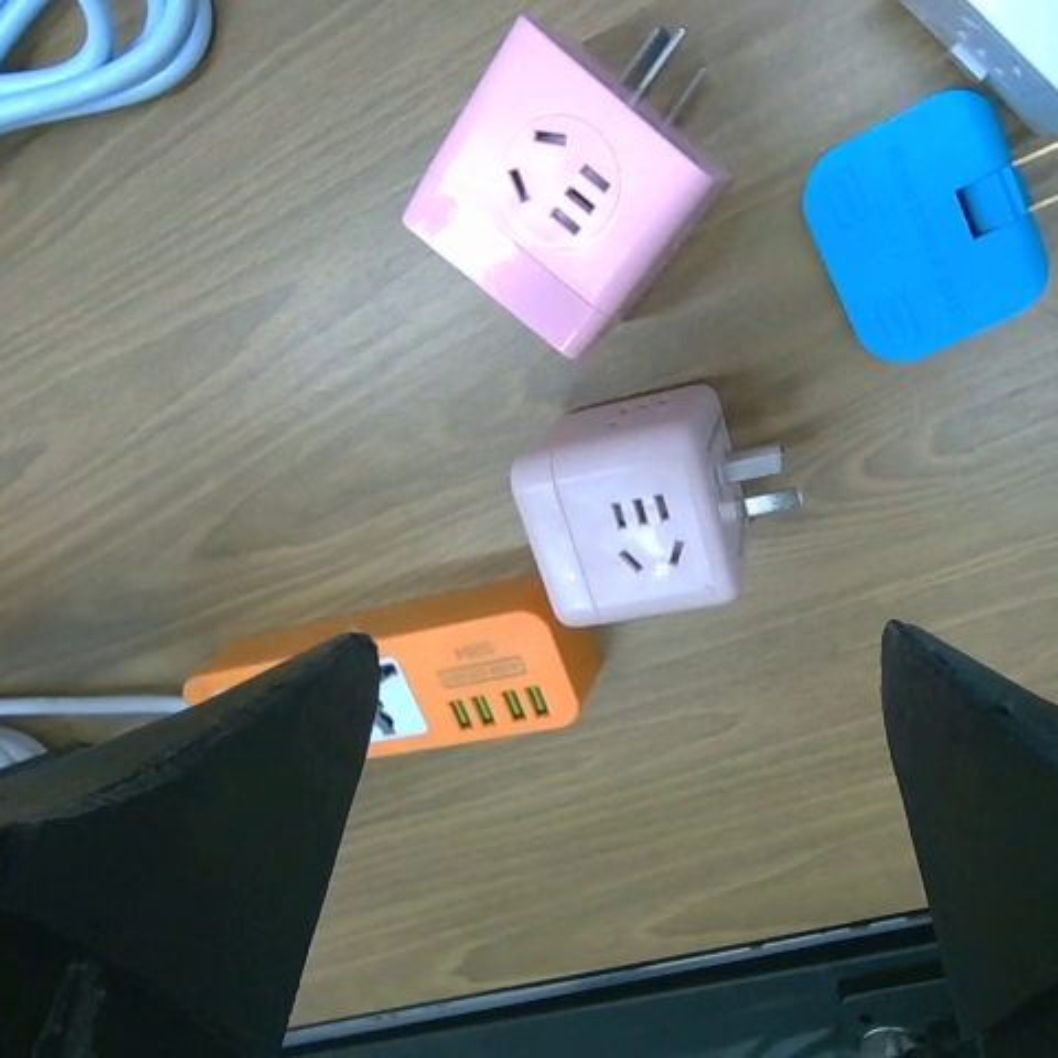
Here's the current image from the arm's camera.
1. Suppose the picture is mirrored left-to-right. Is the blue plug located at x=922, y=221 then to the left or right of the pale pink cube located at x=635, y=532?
left
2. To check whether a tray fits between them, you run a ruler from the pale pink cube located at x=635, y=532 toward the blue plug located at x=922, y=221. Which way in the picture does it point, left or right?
right
